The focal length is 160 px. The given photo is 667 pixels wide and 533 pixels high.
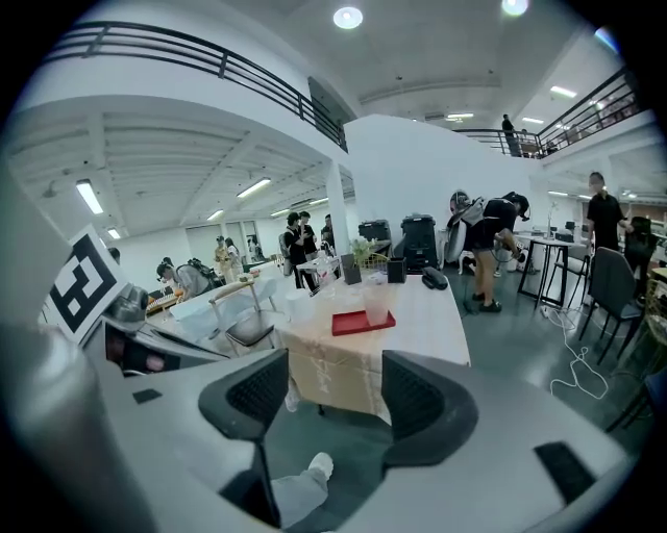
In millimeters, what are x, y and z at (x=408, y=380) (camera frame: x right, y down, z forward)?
(37, 55, 65)

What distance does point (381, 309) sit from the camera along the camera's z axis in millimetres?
429

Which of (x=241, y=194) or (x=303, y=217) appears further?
(x=241, y=194)

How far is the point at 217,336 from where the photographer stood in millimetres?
1940

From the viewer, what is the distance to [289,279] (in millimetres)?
3074

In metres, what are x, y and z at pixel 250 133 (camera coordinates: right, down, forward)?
(-1.118, -1.850, 1.573)

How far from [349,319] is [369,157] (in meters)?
3.692

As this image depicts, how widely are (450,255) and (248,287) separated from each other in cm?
196.6

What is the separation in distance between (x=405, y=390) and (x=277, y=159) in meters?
3.540

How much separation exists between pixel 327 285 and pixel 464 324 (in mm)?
1457

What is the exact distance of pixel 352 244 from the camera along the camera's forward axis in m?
0.941

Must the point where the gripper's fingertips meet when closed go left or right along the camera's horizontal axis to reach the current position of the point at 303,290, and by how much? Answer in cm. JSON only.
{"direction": "left", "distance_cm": 10.9}

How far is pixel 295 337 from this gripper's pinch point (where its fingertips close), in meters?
0.428

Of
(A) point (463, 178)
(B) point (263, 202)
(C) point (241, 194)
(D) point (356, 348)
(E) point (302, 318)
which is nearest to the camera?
(D) point (356, 348)

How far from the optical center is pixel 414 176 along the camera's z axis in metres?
2.749

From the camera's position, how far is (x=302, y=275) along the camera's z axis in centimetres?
275.4

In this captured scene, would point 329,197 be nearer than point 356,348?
No

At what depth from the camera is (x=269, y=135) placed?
1.561 meters

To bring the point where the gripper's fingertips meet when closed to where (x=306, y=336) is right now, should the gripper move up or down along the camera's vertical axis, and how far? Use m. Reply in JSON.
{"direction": "down", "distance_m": 0.153}

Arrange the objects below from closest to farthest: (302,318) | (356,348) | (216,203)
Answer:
(356,348), (302,318), (216,203)

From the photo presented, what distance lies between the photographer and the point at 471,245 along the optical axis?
1.284 m

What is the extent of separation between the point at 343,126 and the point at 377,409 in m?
4.708

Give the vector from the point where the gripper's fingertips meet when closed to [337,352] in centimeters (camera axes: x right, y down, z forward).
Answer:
(1.6, 16.9, 29.4)

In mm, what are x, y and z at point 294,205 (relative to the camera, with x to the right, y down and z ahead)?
(-1247, -2074, 4702)

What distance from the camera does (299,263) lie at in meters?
2.766

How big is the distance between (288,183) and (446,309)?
4.255 metres

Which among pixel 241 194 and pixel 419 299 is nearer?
pixel 419 299
